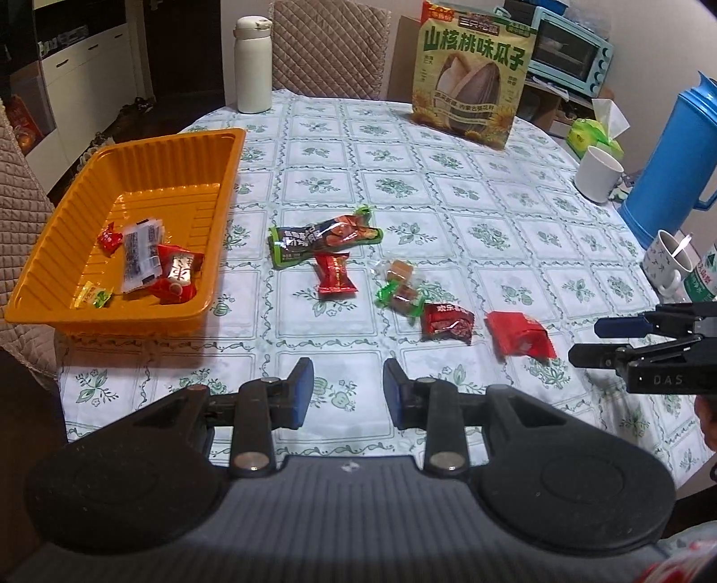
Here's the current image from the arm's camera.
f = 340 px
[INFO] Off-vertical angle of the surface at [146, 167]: 14 deg
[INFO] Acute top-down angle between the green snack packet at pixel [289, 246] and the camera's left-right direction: 27 deg
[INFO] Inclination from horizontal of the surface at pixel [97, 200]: 76 deg
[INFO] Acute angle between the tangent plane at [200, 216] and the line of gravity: 89 deg
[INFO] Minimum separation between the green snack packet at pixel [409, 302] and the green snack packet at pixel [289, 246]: 2 in
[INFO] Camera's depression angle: 52 deg
